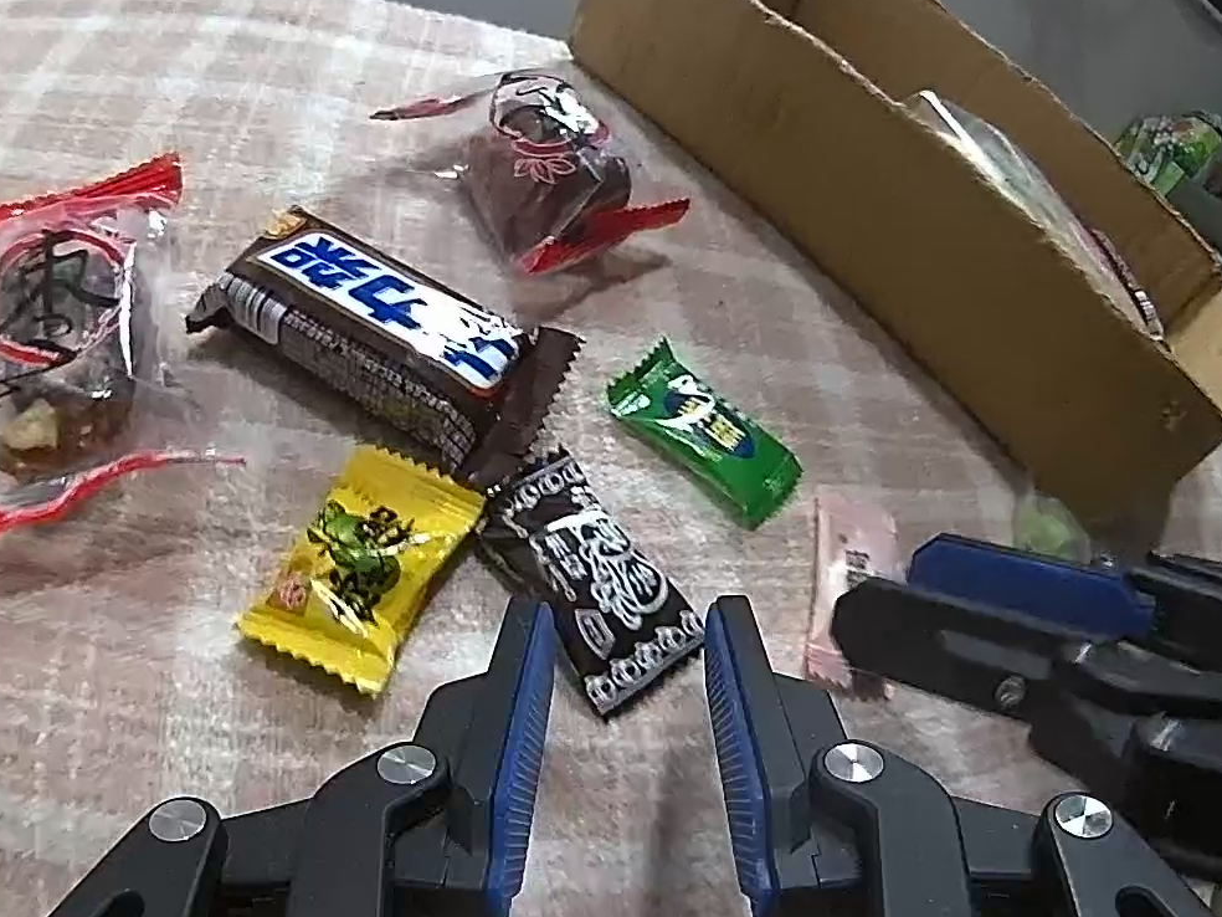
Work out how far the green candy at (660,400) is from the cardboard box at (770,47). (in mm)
Roughly 109 mm

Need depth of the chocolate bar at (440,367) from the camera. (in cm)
Roughly 13.5 cm

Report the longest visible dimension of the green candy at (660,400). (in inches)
Roughly 1.8 in

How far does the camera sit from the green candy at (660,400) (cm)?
Roughly 17.0 cm

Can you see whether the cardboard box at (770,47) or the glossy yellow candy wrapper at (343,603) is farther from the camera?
The cardboard box

